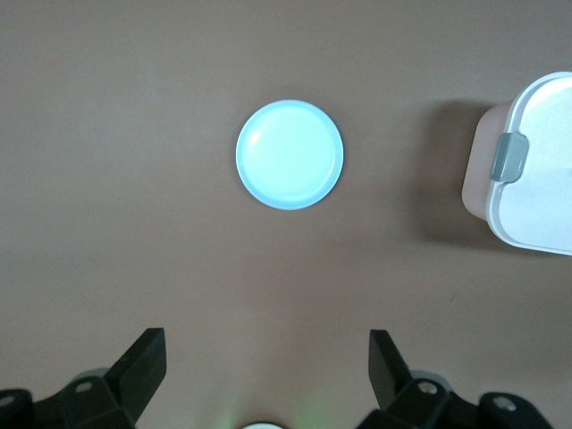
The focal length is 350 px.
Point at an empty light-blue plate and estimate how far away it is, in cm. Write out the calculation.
Position in the image: (290, 155)
Opposite edges: (290, 99), (290, 209)
Span in the image = 209 - 99 = 110 px
Actual span ≈ 18.9 cm
Distance = focal length · actual span / span in the image = 350 · 18.9 / 110 = 60.1 cm
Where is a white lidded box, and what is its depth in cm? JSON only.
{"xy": [536, 169], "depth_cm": 46.5}
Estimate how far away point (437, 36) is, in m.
0.578
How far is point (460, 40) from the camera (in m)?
0.579
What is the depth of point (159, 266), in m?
0.659
